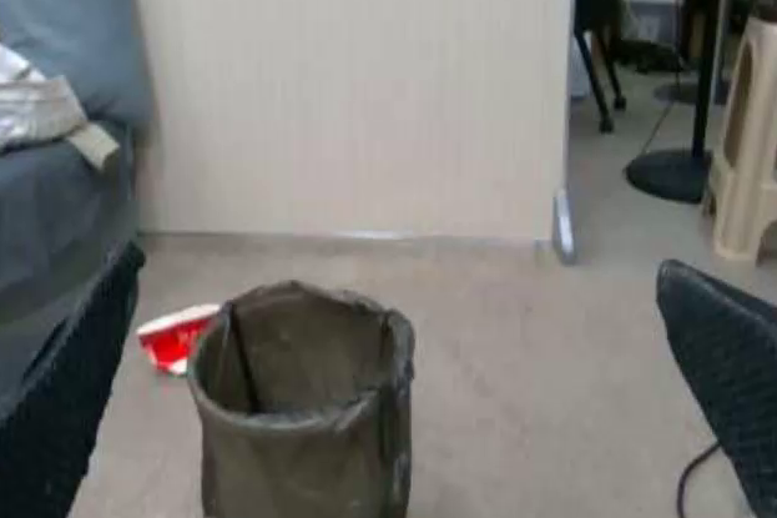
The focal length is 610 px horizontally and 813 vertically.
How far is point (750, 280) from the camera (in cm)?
140.3
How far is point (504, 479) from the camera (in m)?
0.910
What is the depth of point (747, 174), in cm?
144.2
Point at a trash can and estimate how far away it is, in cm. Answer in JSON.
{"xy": [302, 467], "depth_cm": 58.3}
